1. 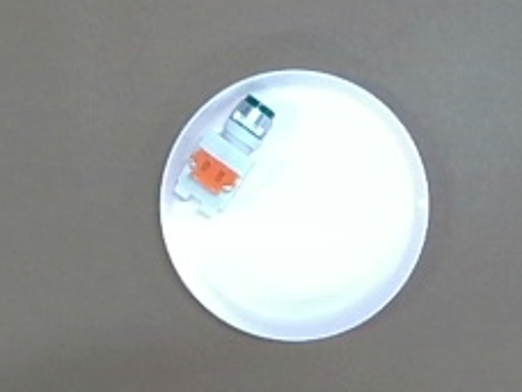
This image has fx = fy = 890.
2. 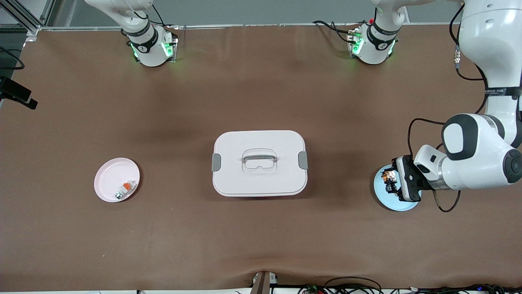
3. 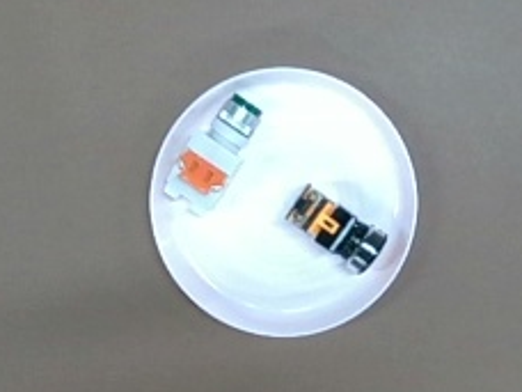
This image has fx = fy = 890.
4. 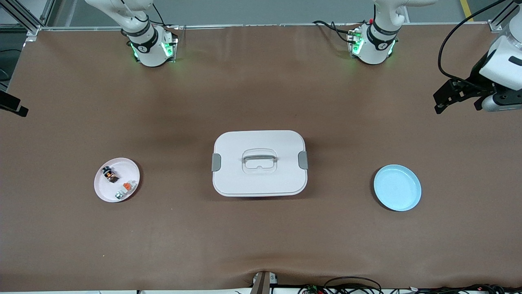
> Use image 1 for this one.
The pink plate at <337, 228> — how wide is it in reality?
Looks like 185 mm.
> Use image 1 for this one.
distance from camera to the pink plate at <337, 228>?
Roughly 625 mm.
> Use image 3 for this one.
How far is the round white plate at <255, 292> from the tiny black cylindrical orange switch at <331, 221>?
Just about 80 mm.
